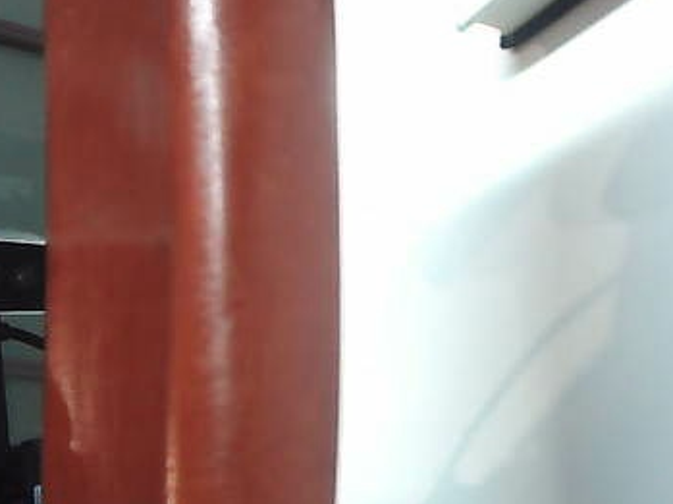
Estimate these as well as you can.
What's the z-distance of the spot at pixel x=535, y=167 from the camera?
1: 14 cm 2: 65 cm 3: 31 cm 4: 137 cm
3
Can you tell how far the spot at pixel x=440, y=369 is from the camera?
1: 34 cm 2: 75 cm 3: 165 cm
1
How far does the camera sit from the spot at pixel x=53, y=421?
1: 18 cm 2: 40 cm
1
